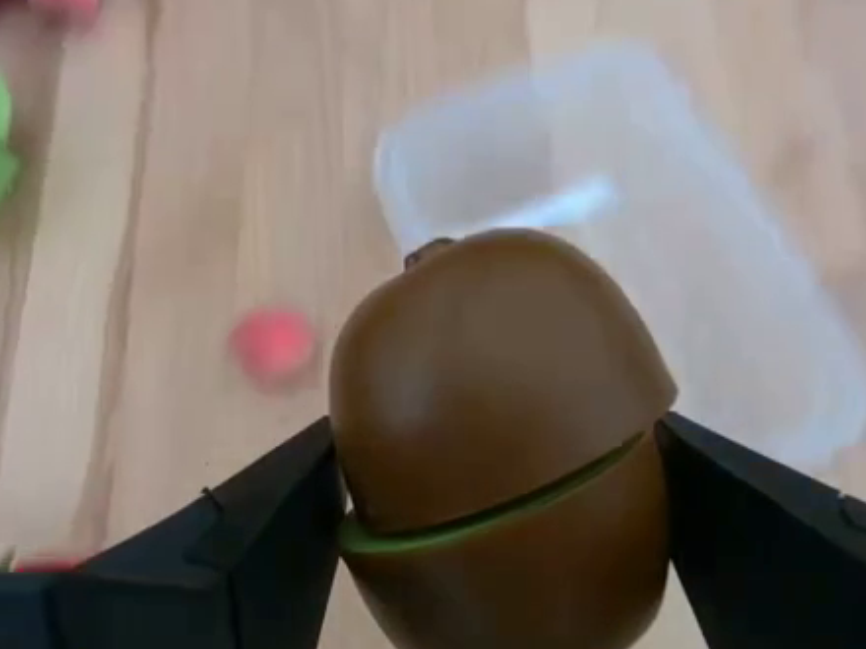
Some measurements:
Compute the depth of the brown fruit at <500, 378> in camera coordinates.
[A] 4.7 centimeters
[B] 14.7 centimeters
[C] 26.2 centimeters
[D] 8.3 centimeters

D

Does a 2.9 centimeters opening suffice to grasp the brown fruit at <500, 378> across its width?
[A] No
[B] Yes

A

